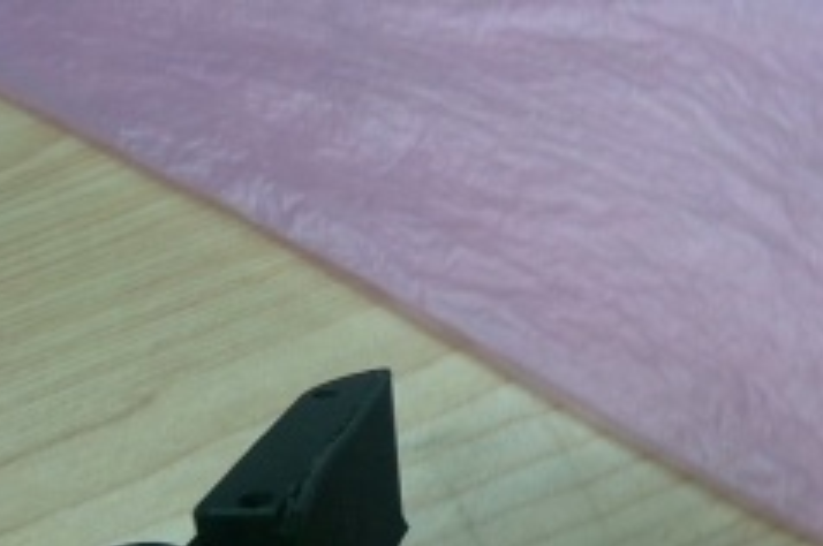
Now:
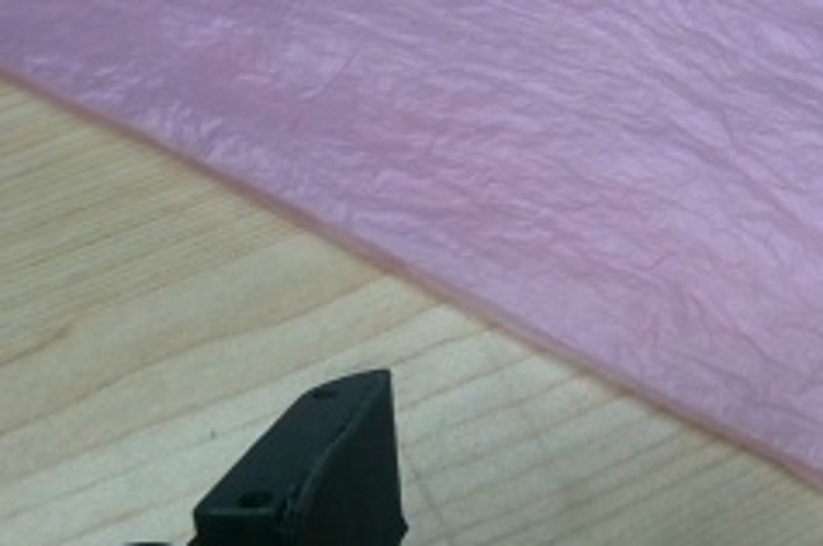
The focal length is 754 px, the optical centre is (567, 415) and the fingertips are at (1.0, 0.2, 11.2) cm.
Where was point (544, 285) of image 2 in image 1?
[609, 368]
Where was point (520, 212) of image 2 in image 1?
[586, 293]
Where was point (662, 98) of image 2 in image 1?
[725, 180]
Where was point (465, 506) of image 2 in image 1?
out of view
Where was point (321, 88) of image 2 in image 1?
[395, 164]
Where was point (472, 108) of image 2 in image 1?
[540, 187]
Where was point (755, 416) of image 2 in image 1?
[816, 508]
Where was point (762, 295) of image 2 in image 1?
out of view
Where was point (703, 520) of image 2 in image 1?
out of view
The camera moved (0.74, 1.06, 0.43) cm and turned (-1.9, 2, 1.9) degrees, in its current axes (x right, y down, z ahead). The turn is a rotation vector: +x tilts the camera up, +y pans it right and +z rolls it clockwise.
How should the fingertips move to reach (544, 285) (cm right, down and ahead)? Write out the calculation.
In image 1: (609, 368)
Lens distortion: small
With the camera's turn undone = (609, 368) rotated by (1.9, -2, -1.9) degrees = (581, 342)
Shift in y = 342 - 285 = 57 px
Pixels from centre = 342 - 415 = -73 px
Depth = (focal length * move down - pixels from centre * move ahead) / shift = (754 * 1.06 - (-73) * 0.43) / 57 = (799.24 - (-31.39)) / 57 = 830.63 / 57 = 14.6 cm
Right of the camera = (x - centre x) * depth / focal length = (544 - 567) * 14.6 / 754 = -0.4 cm
Down from the camera = (y - centre y) * depth / focal length = (285 - 415) * 14.6 / 754 = -2.5 cm
Offset = (right, down, depth) - fingertips = (-0.4, -2.5, 14.6) - (1.0, 0.2, 11.2) = (-1.4, -2.7, 3.4) cm
Would closing now pinch that exact spot? no
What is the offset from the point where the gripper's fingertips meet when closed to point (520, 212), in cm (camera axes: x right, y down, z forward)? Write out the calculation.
In image 1: (586, 293)
Lens distortion: small
With the camera's turn undone = (586, 293) rotated by (1.9, -2, -1.9) degrees = (555, 267)
Shift in y = 267 - 212 = 55 px
Pixels from centre = 267 - 415 = -148 px
Depth = (focal length * move down - pixels from centre * move ahead) / shift = (754 * 1.06 - (-148) * 0.43) / 55 = (799.24 - (-63.64)) / 55 = 862.88 / 55 = 15.7 cm
Right of the camera = (x - centre x) * depth / focal length = (520 - 567) * 15.7 / 754 = -1.0 cm
Down from the camera = (y - centre y) * depth / focal length = (212 - 415) * 15.7 / 754 = -4.2 cm
Offset = (right, down, depth) - fingertips = (-1.0, -4.2, 15.7) - (1.0, 0.2, 11.2) = (-2.0, -4.4, 4.5) cm
Would closing now pinch that exact spot? no
